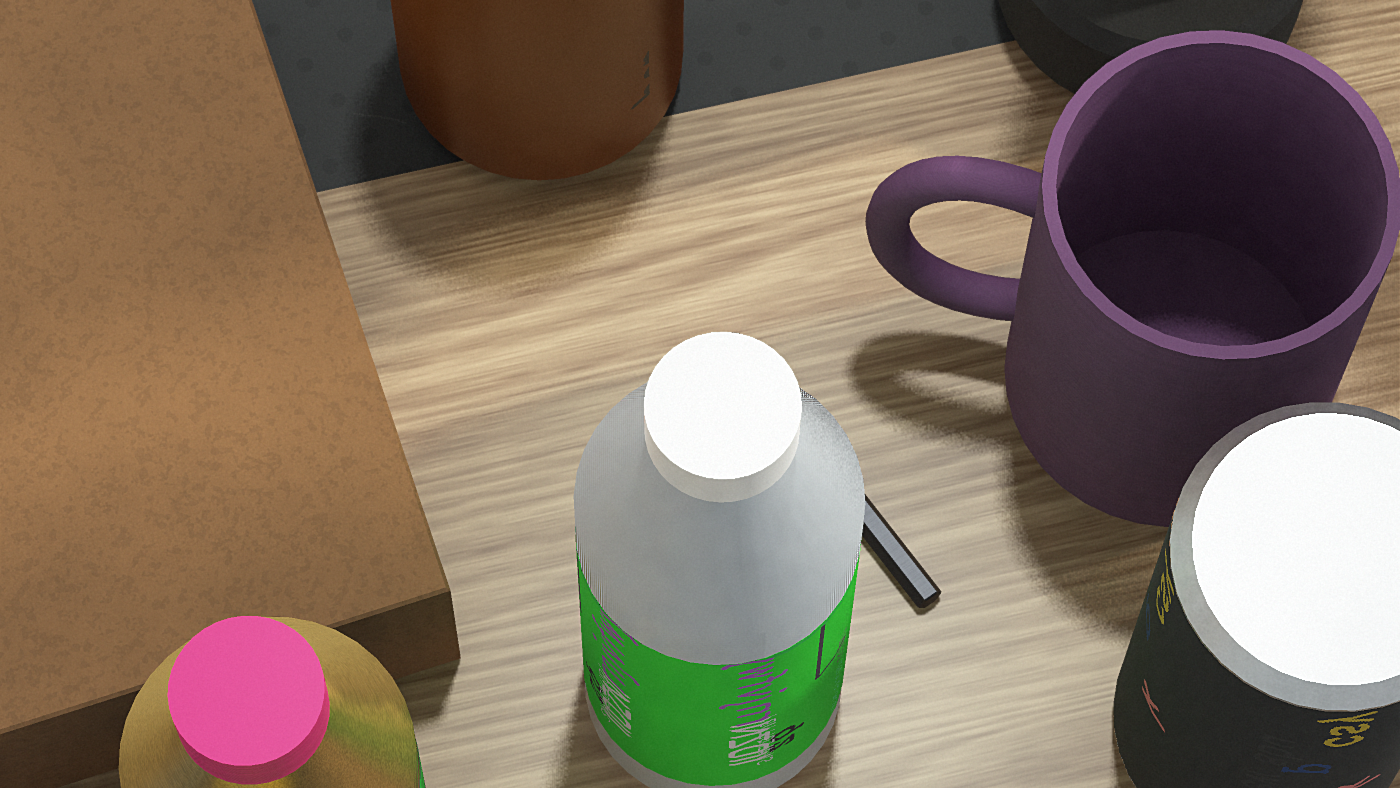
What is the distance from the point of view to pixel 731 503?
0.801 meters

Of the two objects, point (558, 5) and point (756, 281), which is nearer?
point (558, 5)

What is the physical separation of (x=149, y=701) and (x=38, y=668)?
7.6 cm

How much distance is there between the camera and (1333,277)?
3.102 feet

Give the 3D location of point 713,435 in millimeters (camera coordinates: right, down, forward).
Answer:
(3, 8, 786)

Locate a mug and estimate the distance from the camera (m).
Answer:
(1181, 238), 0.987 m

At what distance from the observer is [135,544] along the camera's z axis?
0.908 m

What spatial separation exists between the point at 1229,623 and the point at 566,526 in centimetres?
19.3

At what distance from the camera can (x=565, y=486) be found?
0.967 meters

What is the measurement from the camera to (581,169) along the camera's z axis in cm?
98.7

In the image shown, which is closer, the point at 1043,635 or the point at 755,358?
the point at 755,358

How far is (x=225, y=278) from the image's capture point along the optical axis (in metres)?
0.931

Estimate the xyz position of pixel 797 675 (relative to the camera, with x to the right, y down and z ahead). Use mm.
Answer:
(20, 59, 867)

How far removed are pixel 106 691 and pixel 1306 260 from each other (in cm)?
29.2

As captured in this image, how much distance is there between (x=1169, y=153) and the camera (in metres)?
0.946

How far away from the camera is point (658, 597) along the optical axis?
32.38 inches

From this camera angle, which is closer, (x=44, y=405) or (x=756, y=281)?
(x=44, y=405)

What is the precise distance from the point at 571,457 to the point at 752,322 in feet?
0.179
